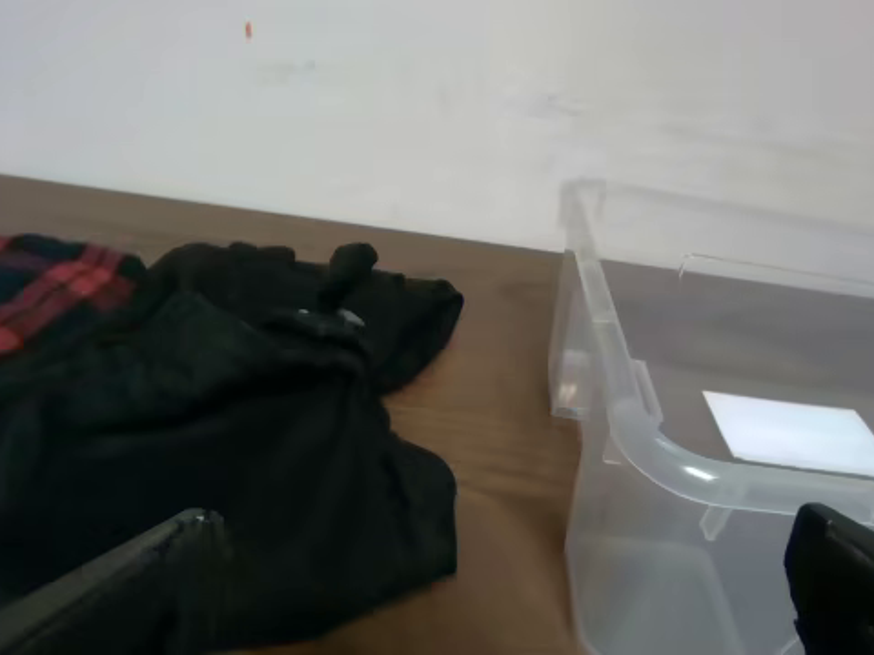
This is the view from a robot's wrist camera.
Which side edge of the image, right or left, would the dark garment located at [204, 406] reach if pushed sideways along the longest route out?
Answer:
right
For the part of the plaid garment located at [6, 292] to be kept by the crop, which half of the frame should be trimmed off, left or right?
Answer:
right
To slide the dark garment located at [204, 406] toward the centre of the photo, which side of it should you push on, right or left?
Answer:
left
